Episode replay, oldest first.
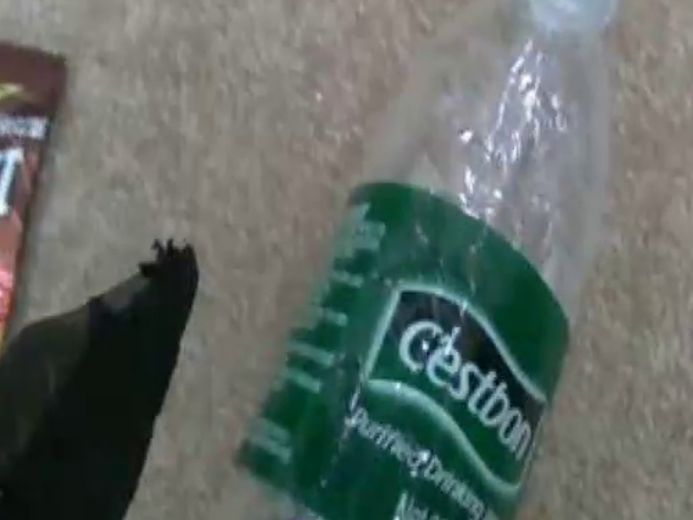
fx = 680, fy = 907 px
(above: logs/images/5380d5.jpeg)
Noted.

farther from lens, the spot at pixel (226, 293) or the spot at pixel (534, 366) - the spot at pixel (226, 293)
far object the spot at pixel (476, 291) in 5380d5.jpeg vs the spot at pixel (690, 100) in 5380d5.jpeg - the spot at pixel (690, 100) in 5380d5.jpeg
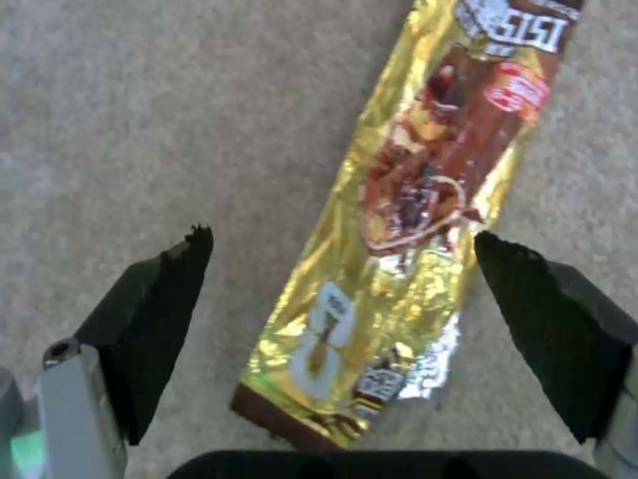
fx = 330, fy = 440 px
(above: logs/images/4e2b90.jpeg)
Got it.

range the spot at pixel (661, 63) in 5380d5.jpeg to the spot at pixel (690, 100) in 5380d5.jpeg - 1.3 centimeters
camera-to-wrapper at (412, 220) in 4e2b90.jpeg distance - 13.1 centimeters
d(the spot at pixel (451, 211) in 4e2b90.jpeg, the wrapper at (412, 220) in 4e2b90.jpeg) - 1.7 centimeters
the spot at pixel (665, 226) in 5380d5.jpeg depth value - 19.2 centimeters
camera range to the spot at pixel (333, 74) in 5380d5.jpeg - 21.0 centimeters
